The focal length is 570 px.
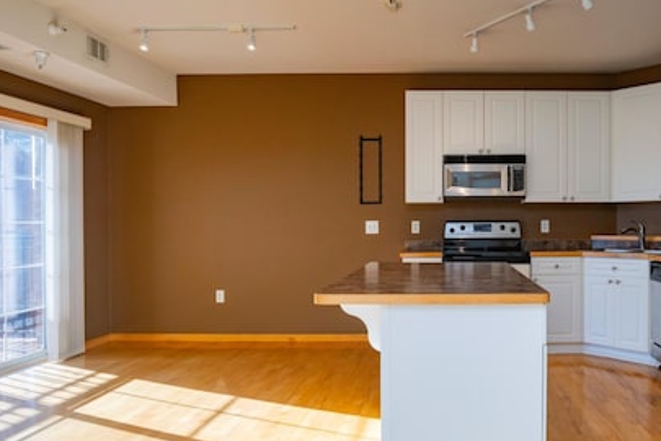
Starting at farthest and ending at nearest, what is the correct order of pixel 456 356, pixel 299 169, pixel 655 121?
1. pixel 299 169
2. pixel 655 121
3. pixel 456 356

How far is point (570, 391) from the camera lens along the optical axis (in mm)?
3662

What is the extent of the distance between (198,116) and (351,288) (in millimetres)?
3694

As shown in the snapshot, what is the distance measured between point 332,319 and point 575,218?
7.96ft

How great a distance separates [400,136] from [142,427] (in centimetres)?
317

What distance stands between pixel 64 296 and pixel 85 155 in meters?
1.24

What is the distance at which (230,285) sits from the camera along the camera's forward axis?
5.46 m

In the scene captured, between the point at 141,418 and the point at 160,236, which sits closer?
the point at 141,418

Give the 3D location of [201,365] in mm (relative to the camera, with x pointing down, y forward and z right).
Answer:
(1118, 4617, -984)

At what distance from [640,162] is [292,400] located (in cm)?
337

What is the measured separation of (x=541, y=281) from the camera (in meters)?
4.59

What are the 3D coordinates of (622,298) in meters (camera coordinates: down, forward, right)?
(0.61, 4.33, 2.31)

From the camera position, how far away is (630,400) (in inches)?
135

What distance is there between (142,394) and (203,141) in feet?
7.98

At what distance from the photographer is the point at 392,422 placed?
216 cm

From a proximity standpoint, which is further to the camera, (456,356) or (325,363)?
(325,363)

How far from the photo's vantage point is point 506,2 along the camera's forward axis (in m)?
3.34

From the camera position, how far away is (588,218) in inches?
200

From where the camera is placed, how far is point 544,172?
16.0ft

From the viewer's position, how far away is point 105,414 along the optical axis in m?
3.54

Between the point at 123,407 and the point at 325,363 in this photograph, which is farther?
the point at 325,363

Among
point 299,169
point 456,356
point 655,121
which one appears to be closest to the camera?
point 456,356

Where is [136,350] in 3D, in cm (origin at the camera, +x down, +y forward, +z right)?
(112, 521, -166)
